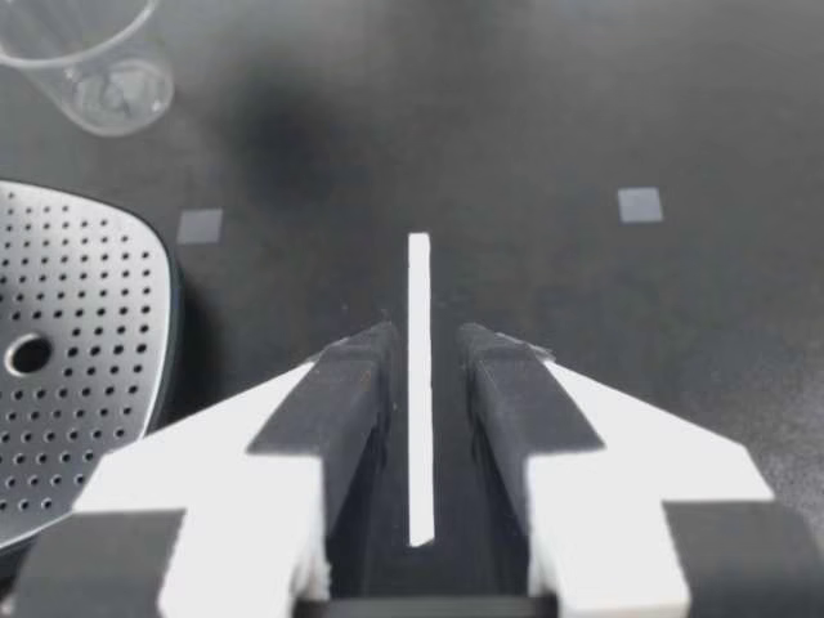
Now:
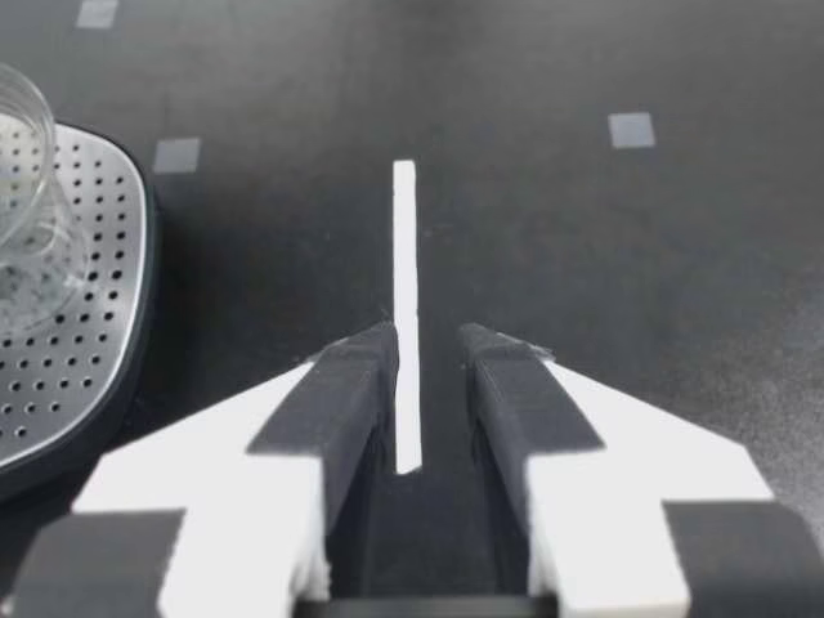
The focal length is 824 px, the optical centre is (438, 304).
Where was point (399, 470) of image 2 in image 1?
[412, 541]
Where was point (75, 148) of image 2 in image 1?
[103, 223]
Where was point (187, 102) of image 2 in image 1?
[210, 173]
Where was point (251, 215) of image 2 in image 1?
[270, 285]
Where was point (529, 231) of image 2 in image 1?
[540, 303]
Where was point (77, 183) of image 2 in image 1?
[105, 255]
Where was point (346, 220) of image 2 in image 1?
[362, 291]
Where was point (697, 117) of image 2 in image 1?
[703, 193]
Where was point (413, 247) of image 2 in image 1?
[427, 318]
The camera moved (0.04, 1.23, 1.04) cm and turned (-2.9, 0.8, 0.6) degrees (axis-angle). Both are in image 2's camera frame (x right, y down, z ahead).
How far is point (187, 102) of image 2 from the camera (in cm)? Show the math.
Same point in image 1: (210, 173)
Lens distortion: small
Without the rotation = (210, 173) rotated by (2.9, -0.8, -0.6) degrees = (194, 132)
Shift in y = 132 − 102 = 30 px
Pixels from centre = 132 − 304 = -172 px
Depth = (focal length × move down − pixels from centre × move ahead) ÷ shift = (824 × 1.23 − (-172) × 1.04) ÷ 30 = (1013.52 − (-178.88)) ÷ 30 = 1192.4 ÷ 30 = 39.7 cm
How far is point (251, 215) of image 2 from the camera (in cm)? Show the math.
Same point in image 1: (270, 285)
Lens distortion: small
Without the rotation = (270, 285) rotated by (2.9, -0.8, -0.6) degrees = (257, 245)
Shift in y = 245 − 215 = 30 px
Pixels from centre = 245 − 304 = -59 px
Depth = (focal length × move down − pixels from centre × move ahead) ÷ shift = (824 × 1.23 − (-59) × 1.04) ÷ 30 = (1013.52 − (-61.36)) ÷ 30 = 1074.88 ÷ 30 = 35.8 cm
